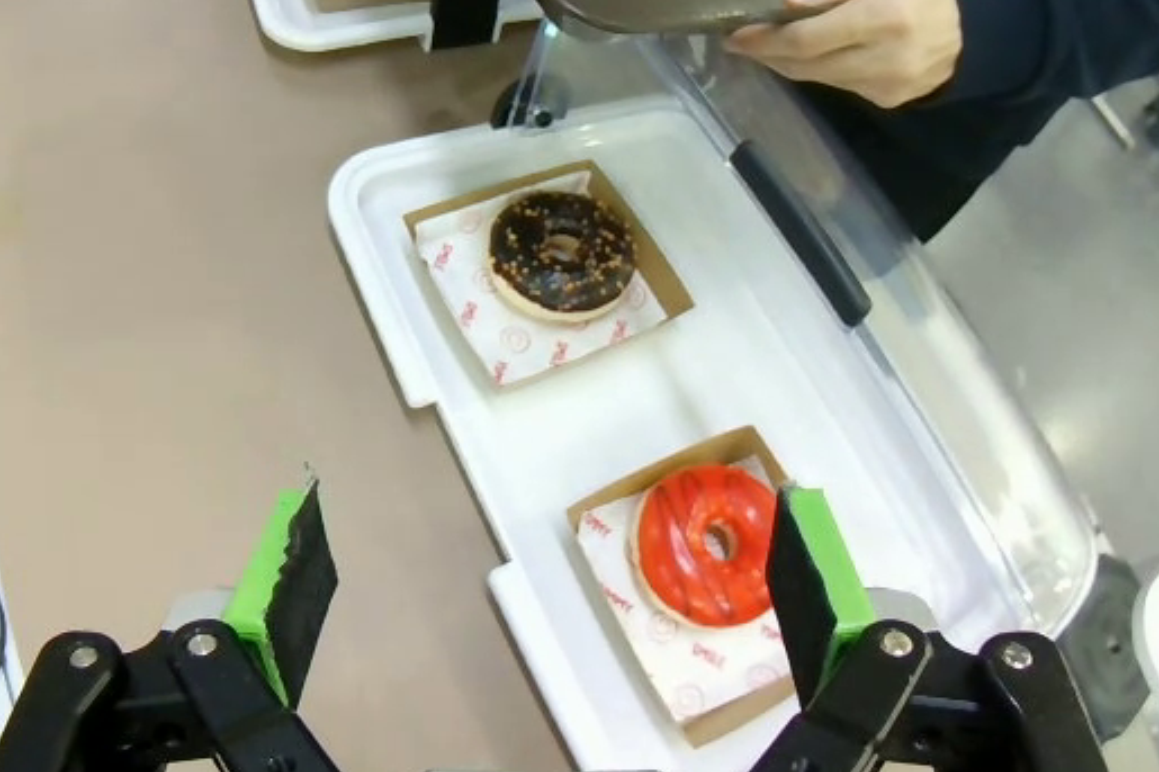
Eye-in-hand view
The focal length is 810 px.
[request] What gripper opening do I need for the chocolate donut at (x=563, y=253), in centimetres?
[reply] About 9.0 cm, judging by the image.
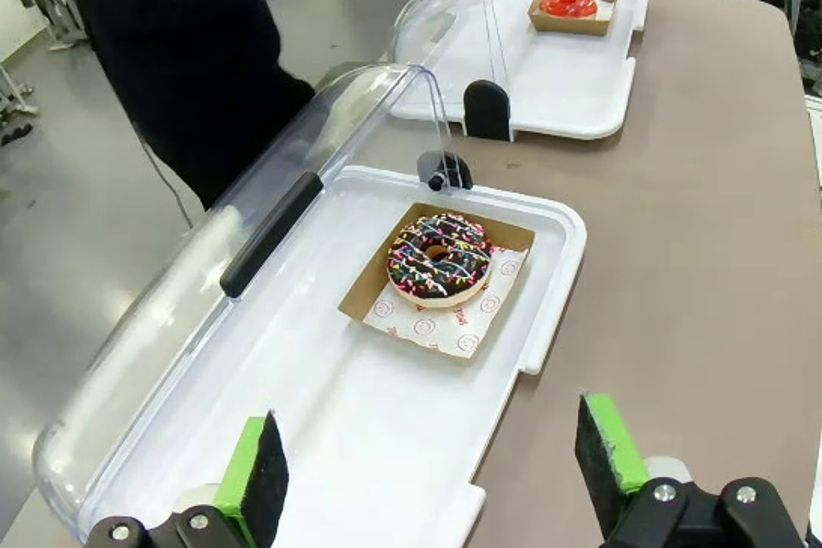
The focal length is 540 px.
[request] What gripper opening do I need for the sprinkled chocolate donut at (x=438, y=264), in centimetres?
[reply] About 9.0 cm, judging by the image.
